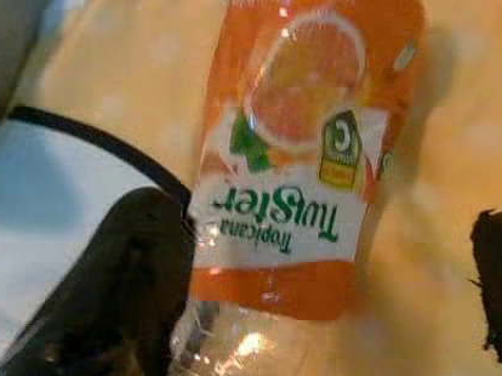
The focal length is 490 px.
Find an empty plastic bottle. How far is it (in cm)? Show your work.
Pixel: (297, 161)
Edges: (194, 188), (359, 231)
Apparent size = √((359 − 194)² + (231 − 188)²) = 171 px
True size ≈ 4.9 cm
Distance from the camera = focal length × true size / apparent size = 490 × 4.9 / 171 = 14.0 cm
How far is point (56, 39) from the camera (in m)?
0.20
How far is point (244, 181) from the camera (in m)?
0.13
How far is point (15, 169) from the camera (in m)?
0.19
